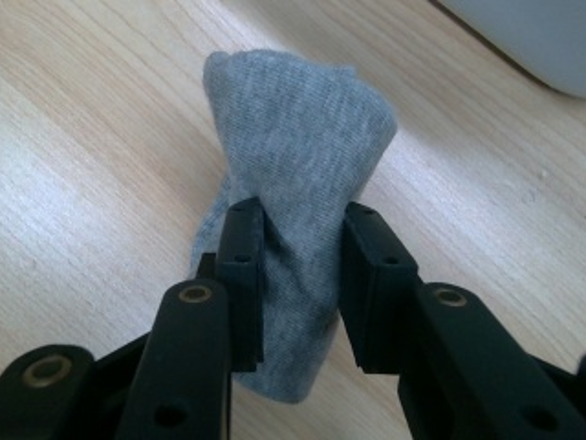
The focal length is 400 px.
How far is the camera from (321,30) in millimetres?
140

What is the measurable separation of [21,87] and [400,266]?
13.4cm

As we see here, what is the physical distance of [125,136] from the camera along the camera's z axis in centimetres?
13.0

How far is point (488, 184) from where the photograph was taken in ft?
0.473

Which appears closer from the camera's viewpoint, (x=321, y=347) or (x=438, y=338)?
(x=438, y=338)

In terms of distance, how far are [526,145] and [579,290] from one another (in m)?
0.054

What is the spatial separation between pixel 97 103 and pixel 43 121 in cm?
1.9

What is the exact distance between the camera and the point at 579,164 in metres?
0.148

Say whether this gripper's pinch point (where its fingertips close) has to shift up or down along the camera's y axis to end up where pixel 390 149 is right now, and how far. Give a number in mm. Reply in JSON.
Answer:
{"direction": "up", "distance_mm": 31}

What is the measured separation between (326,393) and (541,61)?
12.9cm

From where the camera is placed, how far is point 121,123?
13.0cm

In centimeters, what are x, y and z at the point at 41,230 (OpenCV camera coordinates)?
(-8.3, 0.3, 12.6)

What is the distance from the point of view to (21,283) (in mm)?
125

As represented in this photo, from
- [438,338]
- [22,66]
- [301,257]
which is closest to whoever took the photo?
[438,338]

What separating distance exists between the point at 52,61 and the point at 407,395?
0.144m

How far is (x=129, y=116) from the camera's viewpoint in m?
0.131

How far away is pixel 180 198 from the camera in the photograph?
132mm

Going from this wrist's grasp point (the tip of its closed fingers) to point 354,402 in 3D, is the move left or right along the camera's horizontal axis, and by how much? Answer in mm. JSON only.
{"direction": "right", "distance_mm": 19}

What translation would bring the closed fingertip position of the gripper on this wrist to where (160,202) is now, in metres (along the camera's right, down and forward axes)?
(-0.046, -0.012, 0.018)

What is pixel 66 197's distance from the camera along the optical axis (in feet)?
0.418

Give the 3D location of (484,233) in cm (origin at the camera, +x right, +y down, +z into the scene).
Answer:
(6.6, 0.5, 14.3)

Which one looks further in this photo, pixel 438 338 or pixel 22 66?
pixel 22 66

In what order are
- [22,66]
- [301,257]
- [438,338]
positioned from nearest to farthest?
[438,338] → [301,257] → [22,66]

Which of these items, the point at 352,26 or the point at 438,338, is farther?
the point at 352,26

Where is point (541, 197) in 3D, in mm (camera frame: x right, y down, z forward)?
(87, -8, 146)

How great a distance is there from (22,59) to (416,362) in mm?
149

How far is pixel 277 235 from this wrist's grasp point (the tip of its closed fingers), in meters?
0.022
